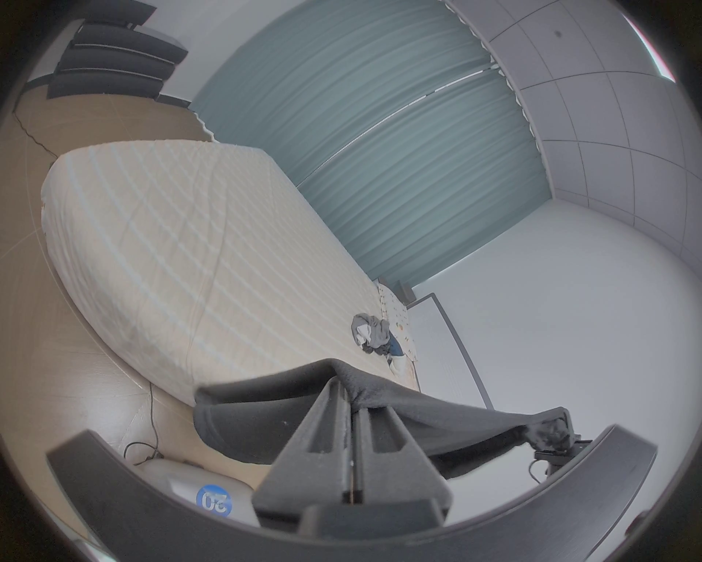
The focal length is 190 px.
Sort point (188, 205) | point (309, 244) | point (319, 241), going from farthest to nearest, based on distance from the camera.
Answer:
point (319, 241)
point (309, 244)
point (188, 205)

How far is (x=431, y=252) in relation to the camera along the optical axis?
203.5 cm

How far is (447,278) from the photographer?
1974 millimetres

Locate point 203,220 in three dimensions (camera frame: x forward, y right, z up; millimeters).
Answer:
(474, -450, 184)

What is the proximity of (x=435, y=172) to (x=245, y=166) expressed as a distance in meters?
1.649

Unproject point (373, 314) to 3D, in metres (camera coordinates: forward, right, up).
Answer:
(1.341, 0.164, -0.241)

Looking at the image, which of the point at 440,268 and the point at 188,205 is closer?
the point at 188,205

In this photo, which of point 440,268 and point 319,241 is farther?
point 440,268

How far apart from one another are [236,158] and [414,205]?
159.0cm

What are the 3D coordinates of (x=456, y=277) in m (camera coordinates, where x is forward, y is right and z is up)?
(1.896, 1.151, 0.039)

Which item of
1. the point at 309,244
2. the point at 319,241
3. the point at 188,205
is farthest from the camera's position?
the point at 319,241

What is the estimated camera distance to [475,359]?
114.8 cm

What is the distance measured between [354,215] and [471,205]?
126.8cm

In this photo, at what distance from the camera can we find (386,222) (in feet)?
6.163

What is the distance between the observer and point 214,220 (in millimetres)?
518

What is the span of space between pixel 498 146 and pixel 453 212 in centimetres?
89.3

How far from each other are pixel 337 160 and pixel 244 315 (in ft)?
5.465

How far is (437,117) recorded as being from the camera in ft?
4.367

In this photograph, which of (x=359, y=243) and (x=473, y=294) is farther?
(x=359, y=243)

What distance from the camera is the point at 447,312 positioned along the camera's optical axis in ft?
5.388

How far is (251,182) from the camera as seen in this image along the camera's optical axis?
0.838 m

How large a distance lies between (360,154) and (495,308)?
1.803 meters

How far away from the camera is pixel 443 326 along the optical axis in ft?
5.046
